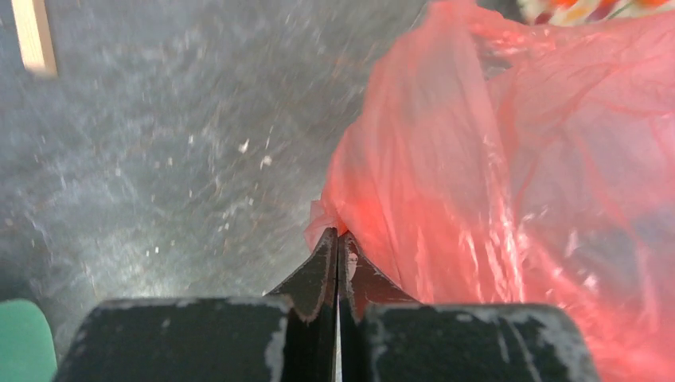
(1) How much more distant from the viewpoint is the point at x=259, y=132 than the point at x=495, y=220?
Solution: 11 cm
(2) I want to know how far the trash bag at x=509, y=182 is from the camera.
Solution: 23 cm
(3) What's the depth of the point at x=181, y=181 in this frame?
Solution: 30 cm
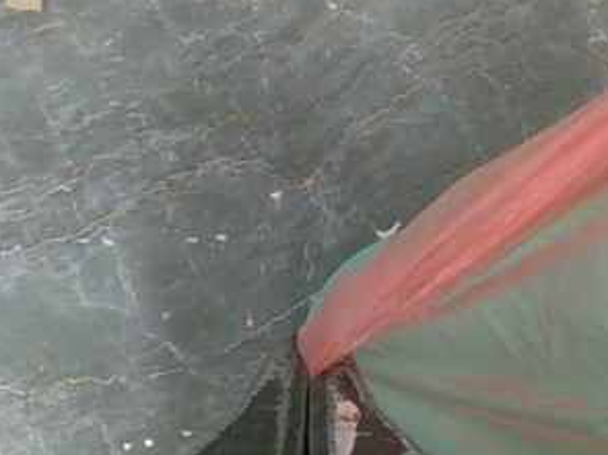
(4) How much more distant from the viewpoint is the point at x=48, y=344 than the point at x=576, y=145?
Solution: 20 cm
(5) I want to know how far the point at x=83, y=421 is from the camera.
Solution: 31 cm
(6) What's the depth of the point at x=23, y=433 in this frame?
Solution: 30 cm
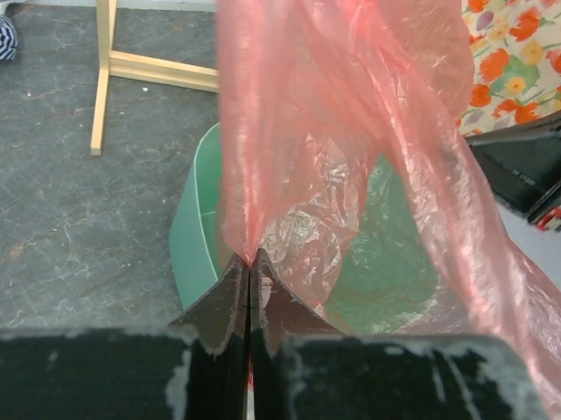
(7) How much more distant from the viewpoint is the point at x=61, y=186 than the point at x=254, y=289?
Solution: 39 cm
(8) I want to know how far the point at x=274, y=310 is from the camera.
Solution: 9 cm
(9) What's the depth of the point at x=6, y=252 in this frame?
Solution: 45 cm
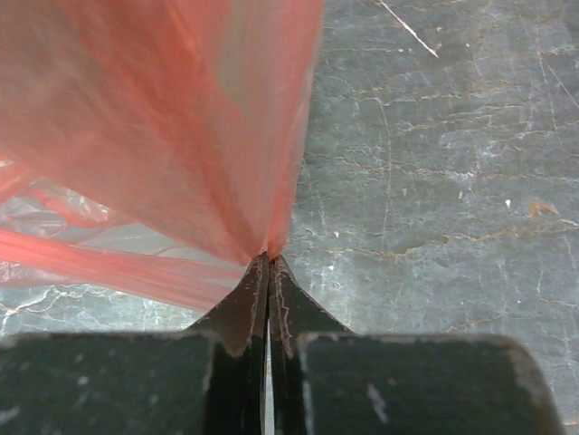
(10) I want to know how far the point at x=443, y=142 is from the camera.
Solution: 29 cm
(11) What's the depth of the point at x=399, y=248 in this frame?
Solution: 28 cm
